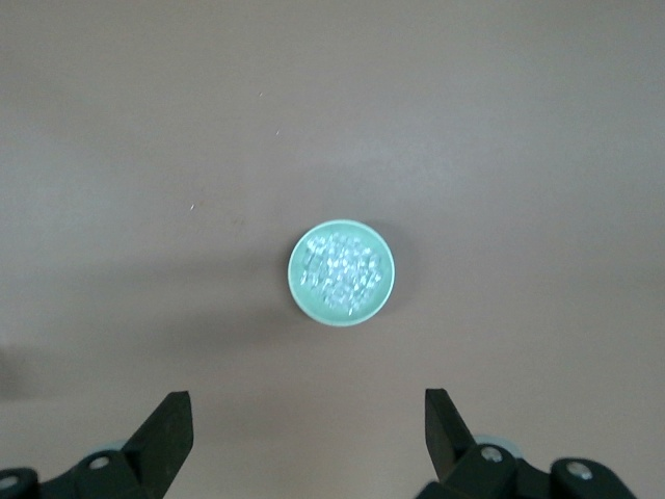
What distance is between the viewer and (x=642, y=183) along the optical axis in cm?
54.6

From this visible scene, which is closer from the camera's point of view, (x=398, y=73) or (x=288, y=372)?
(x=398, y=73)

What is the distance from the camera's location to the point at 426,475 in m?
0.595

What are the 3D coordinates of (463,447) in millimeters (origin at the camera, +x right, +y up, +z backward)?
(36, -55, -112)

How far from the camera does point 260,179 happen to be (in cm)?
54.8

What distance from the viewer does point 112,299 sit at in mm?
566

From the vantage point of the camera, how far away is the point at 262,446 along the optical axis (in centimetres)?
59.0

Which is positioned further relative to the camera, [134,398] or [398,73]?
[134,398]

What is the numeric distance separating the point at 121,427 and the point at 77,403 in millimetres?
72

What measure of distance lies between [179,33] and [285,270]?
0.345 metres

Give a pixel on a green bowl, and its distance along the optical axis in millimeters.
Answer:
(302, 292), 531 millimeters

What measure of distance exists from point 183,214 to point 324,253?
20.3cm

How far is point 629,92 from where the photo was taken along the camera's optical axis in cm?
53.3

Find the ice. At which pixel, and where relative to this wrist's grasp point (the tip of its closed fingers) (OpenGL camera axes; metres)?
(340, 268), offset (0.018, 0.036, -0.372)

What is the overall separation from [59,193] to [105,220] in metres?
0.072

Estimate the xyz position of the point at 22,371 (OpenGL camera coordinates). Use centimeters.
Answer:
(-45.4, -17.5, -57.8)

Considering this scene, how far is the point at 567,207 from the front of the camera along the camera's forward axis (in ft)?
1.805

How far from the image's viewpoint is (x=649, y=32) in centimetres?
52.5

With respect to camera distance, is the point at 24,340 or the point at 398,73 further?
the point at 24,340
